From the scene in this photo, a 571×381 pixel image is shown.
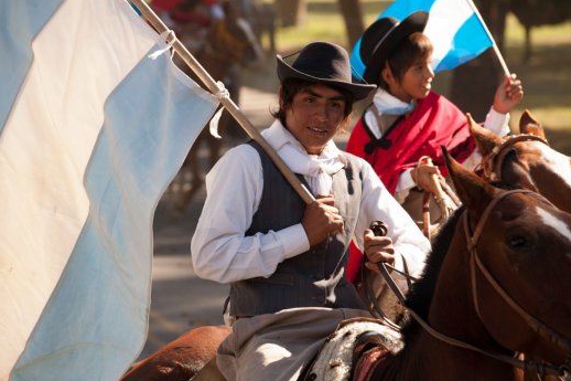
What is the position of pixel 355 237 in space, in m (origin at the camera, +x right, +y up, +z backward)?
(0.30, -0.20, -10.60)

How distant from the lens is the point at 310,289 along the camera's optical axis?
952 cm

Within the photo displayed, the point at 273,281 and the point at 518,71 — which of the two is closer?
the point at 273,281

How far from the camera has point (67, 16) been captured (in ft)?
32.4

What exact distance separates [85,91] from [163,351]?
55.1 inches

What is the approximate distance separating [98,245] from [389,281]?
112 cm

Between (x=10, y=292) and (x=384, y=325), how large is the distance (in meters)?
1.51

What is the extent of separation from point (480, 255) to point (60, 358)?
2.26 metres

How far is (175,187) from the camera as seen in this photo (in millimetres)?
33434

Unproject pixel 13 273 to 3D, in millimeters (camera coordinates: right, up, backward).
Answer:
(-1066, -324, -9824)

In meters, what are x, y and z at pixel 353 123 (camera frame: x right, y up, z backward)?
(1.11, 1.10, -41.04)

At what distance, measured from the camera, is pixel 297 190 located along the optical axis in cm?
951

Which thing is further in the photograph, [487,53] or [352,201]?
[487,53]

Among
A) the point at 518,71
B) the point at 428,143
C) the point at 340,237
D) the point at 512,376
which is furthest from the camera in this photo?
the point at 518,71

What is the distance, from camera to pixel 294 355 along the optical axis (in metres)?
9.22

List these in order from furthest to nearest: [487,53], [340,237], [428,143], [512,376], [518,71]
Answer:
[518,71]
[487,53]
[428,143]
[340,237]
[512,376]

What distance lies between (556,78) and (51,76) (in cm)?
4681

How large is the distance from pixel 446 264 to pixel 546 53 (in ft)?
190

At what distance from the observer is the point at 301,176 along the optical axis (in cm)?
971

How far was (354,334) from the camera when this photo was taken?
913 centimetres

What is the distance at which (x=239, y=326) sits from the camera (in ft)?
30.9

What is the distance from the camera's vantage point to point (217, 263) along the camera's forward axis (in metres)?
9.20
